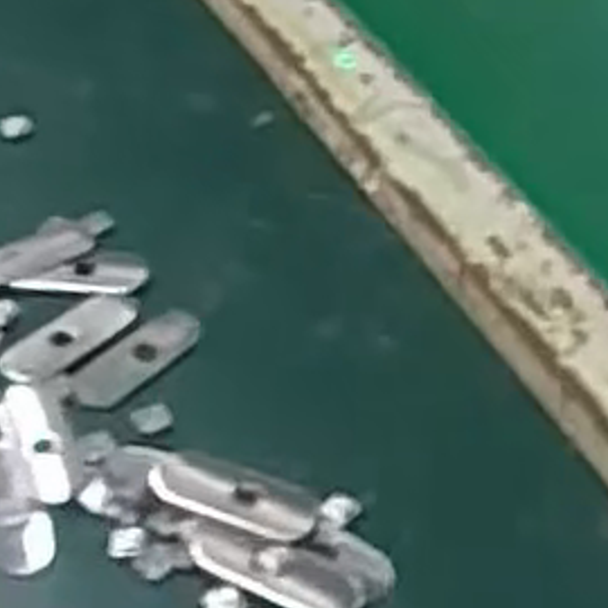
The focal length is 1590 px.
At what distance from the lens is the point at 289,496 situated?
48.6 centimetres

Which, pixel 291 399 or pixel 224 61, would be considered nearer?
pixel 291 399

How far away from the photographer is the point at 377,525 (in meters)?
0.48

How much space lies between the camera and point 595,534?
47.9 cm

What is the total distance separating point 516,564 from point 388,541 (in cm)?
3.8

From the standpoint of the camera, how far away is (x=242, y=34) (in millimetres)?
656

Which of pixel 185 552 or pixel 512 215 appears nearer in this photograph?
pixel 185 552

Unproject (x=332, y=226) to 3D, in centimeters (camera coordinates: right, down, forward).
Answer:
(1.0, -2.8, 57.9)

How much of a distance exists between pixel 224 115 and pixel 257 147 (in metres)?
0.02

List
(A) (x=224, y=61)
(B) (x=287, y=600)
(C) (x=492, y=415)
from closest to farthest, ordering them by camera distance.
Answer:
(B) (x=287, y=600), (C) (x=492, y=415), (A) (x=224, y=61)

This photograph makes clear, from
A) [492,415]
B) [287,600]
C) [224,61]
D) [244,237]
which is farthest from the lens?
[224,61]

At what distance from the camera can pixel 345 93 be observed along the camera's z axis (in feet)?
2.04

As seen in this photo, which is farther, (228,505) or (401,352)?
(401,352)

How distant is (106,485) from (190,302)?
85mm

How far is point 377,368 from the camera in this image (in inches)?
20.91

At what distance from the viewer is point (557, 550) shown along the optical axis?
0.47 m

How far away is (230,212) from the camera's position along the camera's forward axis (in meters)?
0.58

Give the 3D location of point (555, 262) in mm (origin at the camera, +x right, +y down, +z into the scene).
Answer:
(88, -15, 558)

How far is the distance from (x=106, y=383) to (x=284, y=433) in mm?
63

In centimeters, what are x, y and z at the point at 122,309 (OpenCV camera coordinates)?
(-6.1, 0.2, 54.1)

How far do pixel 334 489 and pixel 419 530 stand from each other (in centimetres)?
2.9

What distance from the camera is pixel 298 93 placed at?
627 millimetres

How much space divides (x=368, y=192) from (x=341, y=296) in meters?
0.06
